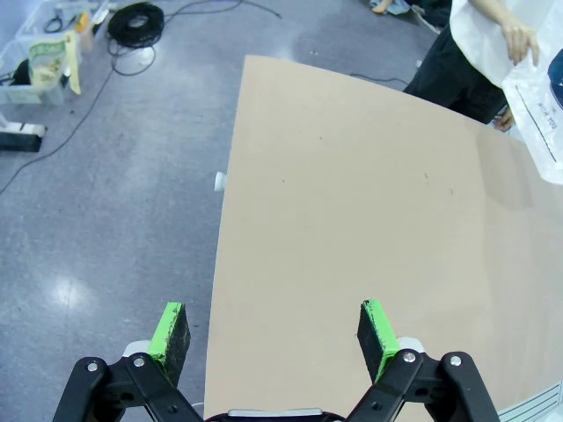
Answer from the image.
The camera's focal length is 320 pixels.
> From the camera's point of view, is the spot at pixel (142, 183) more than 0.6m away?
yes
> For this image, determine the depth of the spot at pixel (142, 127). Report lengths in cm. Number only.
142.3
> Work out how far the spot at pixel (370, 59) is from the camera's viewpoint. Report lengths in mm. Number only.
1908
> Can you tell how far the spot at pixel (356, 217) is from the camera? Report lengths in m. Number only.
0.444
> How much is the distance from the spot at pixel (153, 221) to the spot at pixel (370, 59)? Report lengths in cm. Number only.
168.6
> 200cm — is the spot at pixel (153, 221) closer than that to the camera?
yes
